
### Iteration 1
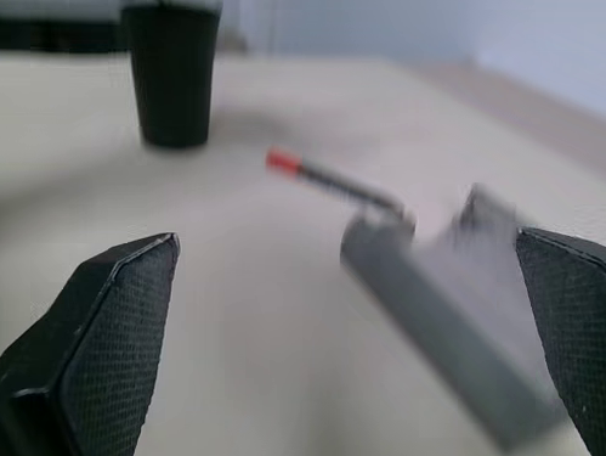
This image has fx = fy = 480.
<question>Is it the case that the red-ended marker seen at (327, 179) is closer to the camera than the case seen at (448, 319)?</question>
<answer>No.</answer>
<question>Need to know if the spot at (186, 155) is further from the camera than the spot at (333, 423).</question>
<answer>Yes.</answer>
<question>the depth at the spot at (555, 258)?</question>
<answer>3.4 inches.</answer>

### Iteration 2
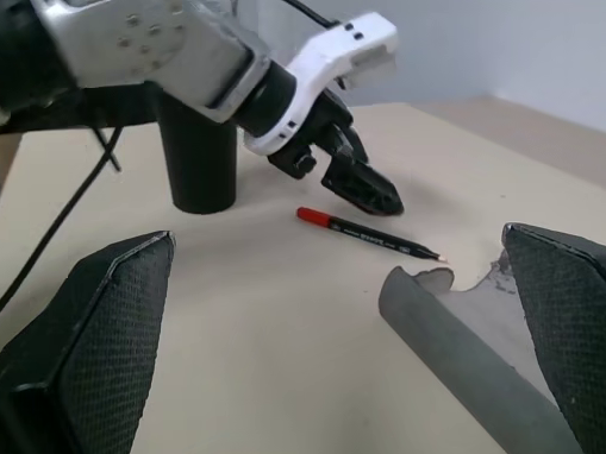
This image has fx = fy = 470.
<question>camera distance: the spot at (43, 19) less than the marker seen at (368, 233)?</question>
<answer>Yes.</answer>
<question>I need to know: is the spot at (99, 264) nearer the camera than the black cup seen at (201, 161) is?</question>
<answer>Yes.</answer>
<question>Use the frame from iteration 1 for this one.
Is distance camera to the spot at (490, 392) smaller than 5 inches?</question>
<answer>No.</answer>
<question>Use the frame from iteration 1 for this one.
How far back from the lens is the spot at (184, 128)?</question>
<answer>15.8 inches.</answer>
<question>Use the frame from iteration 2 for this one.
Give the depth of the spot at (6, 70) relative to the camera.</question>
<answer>8.4 inches.</answer>
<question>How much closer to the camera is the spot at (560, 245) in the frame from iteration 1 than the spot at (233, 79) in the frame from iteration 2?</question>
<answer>7.9 inches.</answer>
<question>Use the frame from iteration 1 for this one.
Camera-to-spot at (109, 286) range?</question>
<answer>2.7 inches.</answer>
